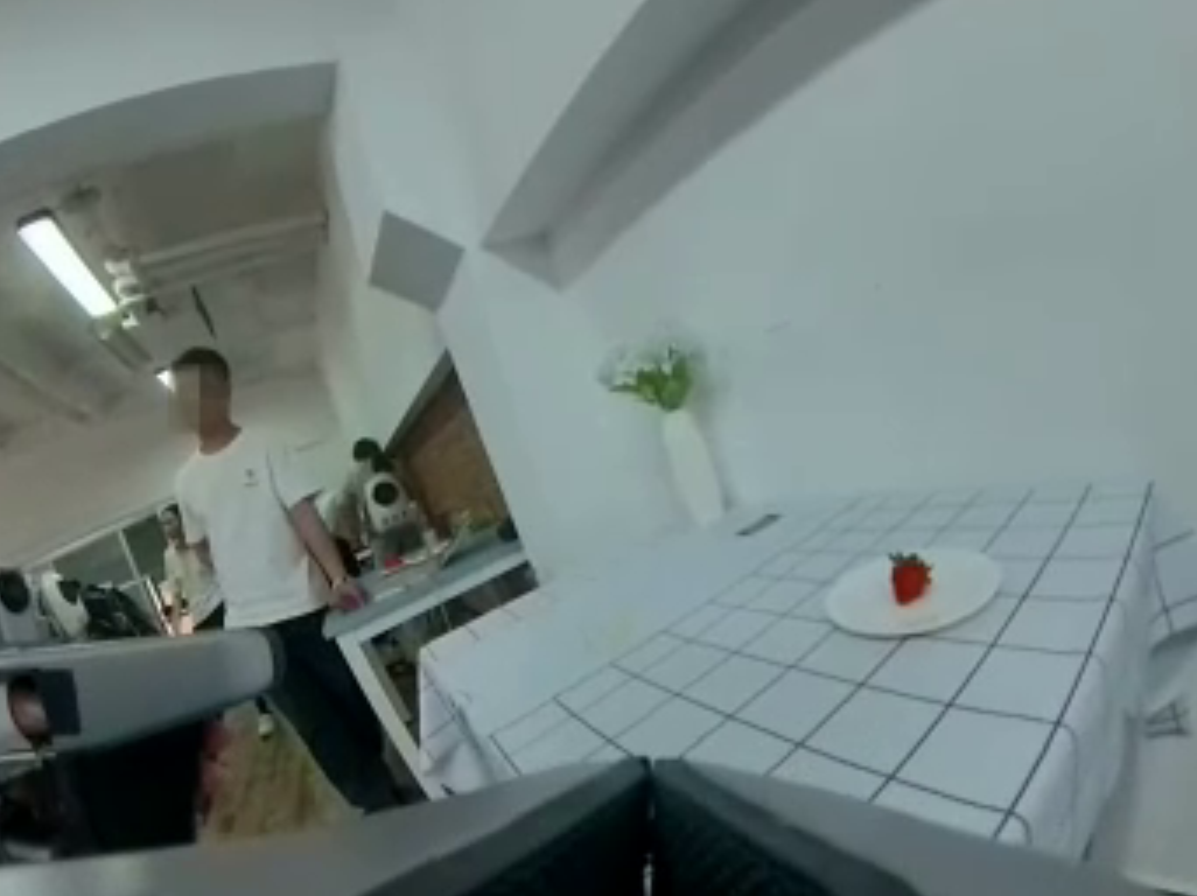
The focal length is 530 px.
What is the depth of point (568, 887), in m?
0.08
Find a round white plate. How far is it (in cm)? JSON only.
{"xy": [967, 582], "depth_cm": 40.3}
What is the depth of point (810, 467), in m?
0.79
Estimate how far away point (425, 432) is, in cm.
234.6
